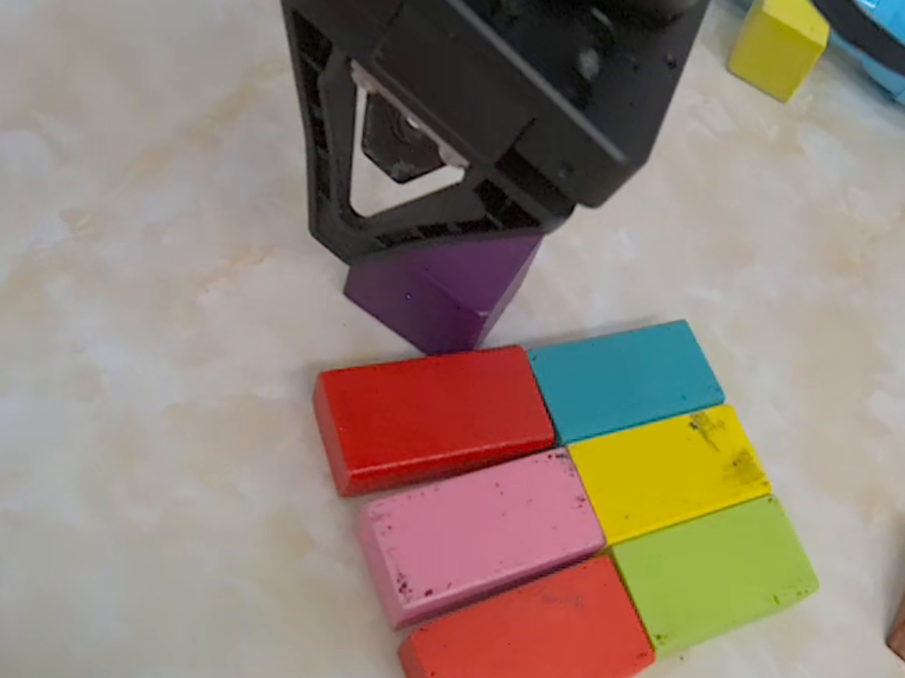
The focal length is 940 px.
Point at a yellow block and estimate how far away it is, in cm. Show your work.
Position in the image: (667, 473)
Edge pixels: (655, 424), (687, 521)
Span in the image = sqrt((687 - 655)^2 + (521 - 424)^2) = 102 px
True span ≈ 2.8 cm
Depth = focal length * true span / span in the image = 940 * 2.8 / 102 = 25.8 cm
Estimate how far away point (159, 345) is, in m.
0.25
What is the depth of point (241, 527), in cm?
23.6
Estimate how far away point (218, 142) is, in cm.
28.6
